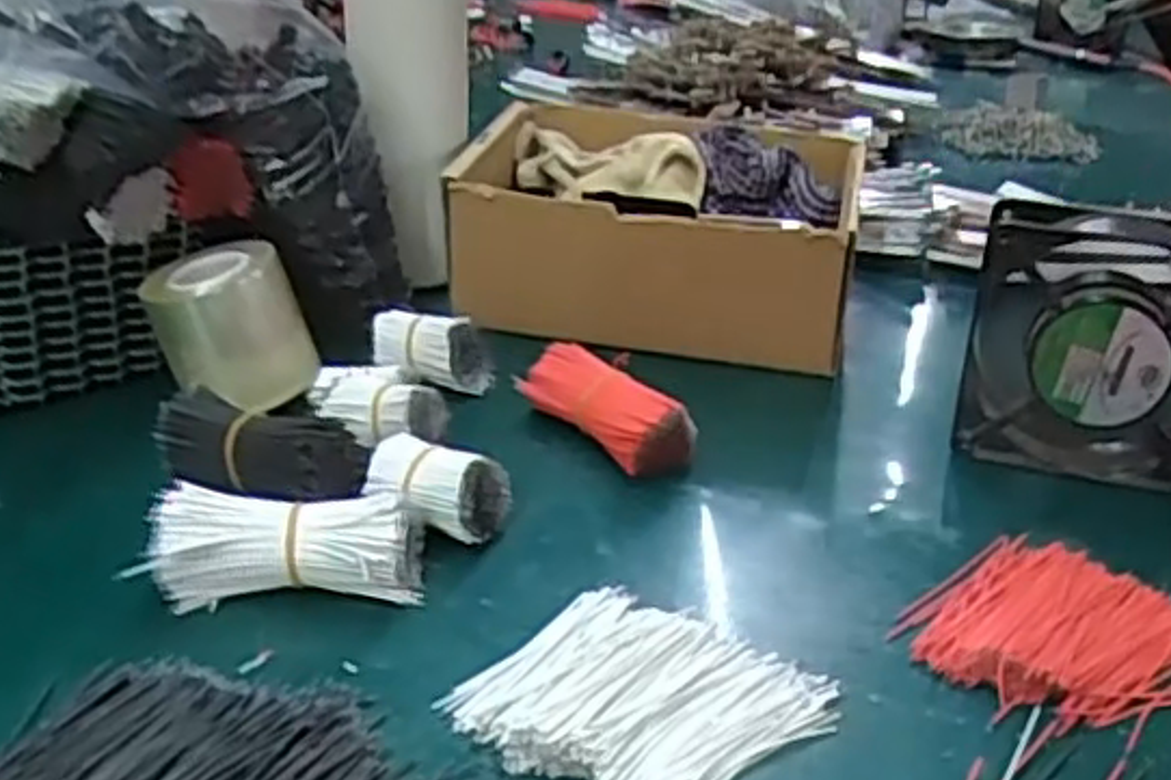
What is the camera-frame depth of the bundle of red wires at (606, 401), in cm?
57.2
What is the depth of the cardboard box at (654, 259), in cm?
71.2
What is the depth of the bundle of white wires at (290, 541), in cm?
45.4
